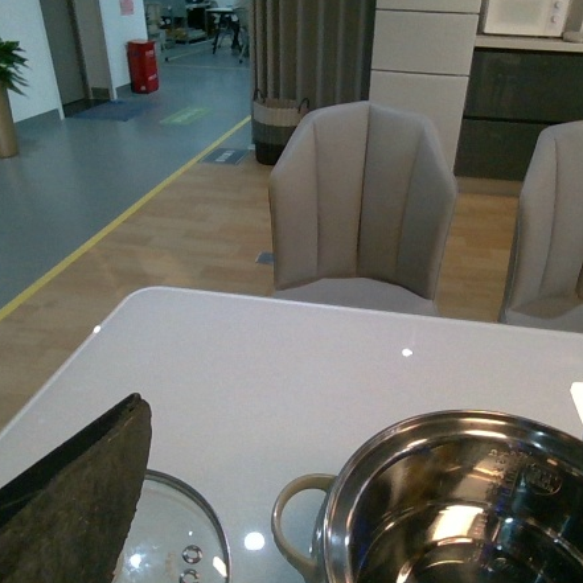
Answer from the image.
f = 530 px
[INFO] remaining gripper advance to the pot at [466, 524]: 20.2cm
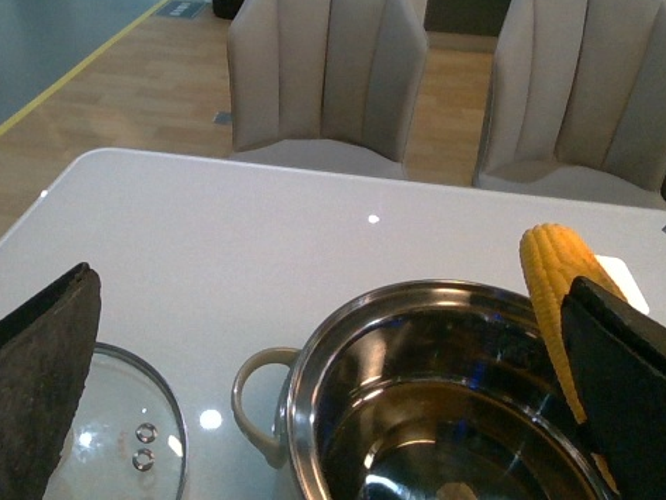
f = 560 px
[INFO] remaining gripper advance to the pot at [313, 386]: 16.3cm
